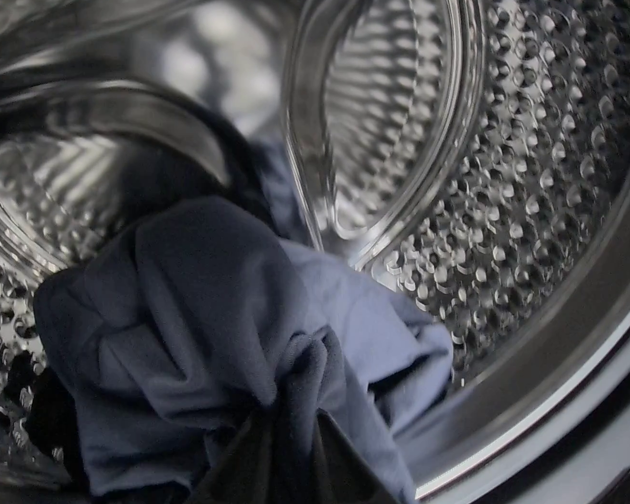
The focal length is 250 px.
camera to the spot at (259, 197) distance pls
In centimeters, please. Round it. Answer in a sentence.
The spot at (259, 197) is at a depth of 21 cm.
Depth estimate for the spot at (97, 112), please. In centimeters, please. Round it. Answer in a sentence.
In this image, the depth of the spot at (97, 112) is roughly 12 cm.
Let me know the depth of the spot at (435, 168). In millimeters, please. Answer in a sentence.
The range from the camera to the spot at (435, 168) is 276 mm.
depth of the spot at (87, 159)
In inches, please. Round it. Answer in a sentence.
In this image, the depth of the spot at (87, 159) is roughly 5 in.
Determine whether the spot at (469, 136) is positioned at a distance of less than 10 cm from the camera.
nope
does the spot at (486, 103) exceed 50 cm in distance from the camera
nope
